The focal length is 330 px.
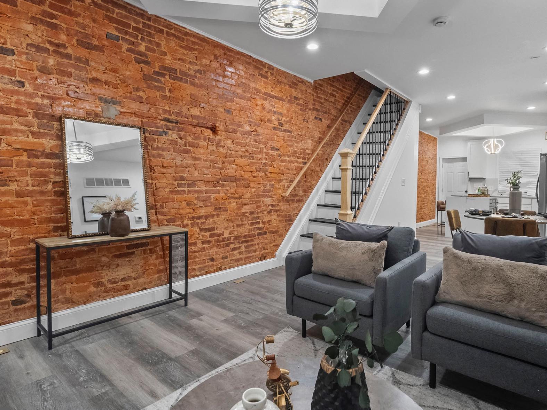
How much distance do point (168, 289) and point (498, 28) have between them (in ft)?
14.7

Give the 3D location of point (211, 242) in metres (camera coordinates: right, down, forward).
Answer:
(-0.74, 0.44, 4.07)

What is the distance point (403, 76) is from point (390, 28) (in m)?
1.88

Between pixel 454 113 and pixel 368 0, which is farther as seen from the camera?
pixel 454 113

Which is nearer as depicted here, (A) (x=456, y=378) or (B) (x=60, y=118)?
(A) (x=456, y=378)

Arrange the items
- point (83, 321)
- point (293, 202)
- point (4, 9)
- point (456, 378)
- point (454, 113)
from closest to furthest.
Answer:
1. point (456, 378)
2. point (4, 9)
3. point (83, 321)
4. point (293, 202)
5. point (454, 113)

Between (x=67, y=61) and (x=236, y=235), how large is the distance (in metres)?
2.54

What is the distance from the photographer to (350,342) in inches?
41.9

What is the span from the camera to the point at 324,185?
5666 mm

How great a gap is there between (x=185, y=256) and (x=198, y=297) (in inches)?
21.1

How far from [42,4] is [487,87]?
20.0 feet

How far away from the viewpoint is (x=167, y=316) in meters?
3.19

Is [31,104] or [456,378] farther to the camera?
[31,104]

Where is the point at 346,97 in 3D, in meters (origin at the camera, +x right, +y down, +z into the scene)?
(1.40, -2.06, 6.20)

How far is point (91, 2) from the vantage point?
2.95m

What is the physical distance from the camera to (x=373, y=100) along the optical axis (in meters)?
6.88

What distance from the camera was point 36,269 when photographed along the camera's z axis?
2705 mm

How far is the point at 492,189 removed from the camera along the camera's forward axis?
947 cm

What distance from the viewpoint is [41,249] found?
2.77 meters

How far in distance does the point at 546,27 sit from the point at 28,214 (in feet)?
17.1

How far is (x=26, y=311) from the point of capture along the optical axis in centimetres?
277

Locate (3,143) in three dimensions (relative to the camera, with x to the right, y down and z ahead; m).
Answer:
(-2.02, -0.47, 2.58)

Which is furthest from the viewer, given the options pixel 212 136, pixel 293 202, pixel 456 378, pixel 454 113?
pixel 454 113
